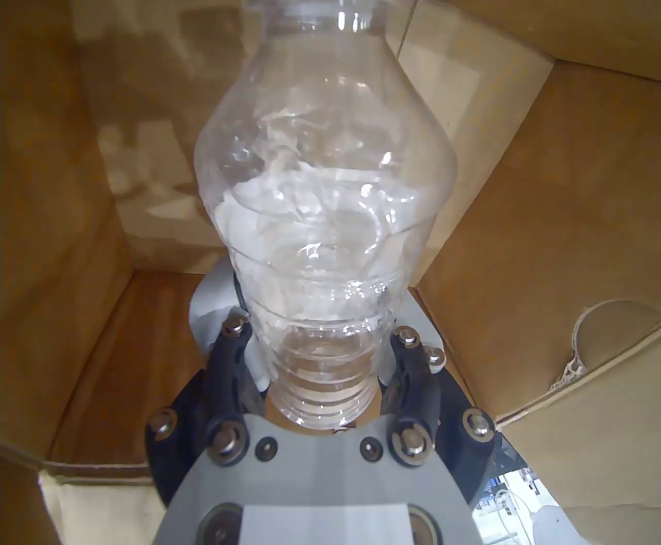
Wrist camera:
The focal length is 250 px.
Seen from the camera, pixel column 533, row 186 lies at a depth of 17 centimeters.
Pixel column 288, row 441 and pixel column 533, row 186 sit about 23 centimeters from each other.
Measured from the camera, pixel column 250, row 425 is 7 centimeters away.
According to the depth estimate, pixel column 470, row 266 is 23 centimeters from the camera.
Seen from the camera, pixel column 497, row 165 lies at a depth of 20 centimeters.
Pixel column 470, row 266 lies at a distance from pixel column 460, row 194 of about 7 centimeters.
